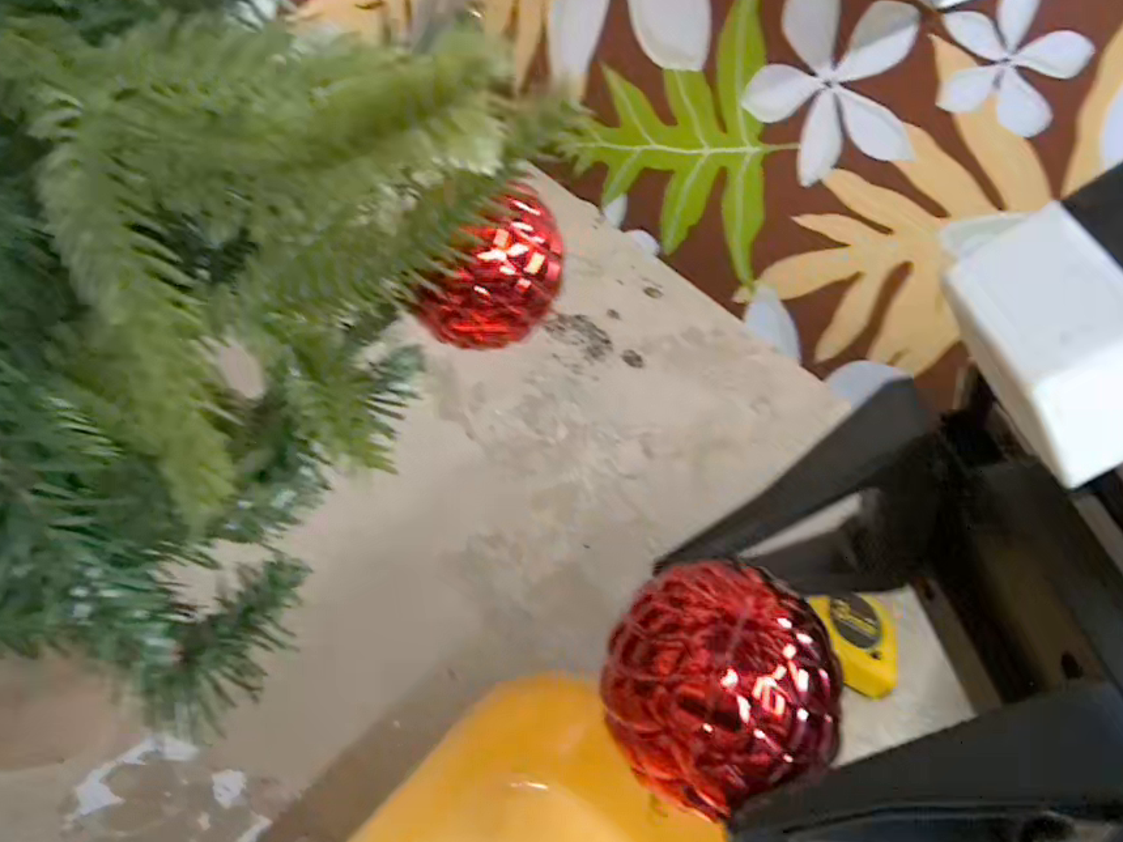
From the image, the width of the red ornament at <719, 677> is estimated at 5.3 centimeters.
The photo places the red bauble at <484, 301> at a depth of 27.8 centimeters.
